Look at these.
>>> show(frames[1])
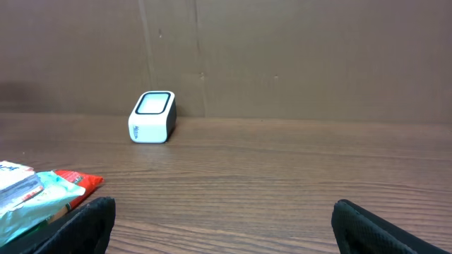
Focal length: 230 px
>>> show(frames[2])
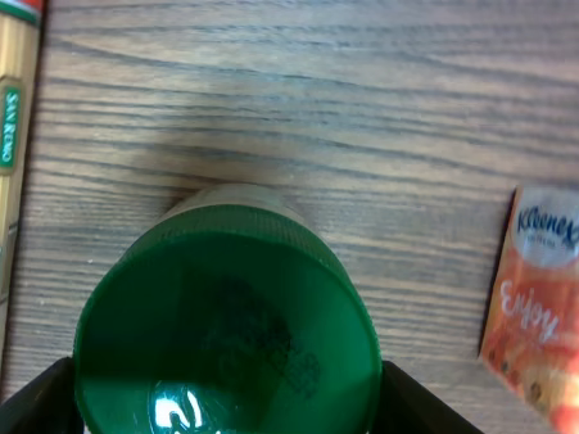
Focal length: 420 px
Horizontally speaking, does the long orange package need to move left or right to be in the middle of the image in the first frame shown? right
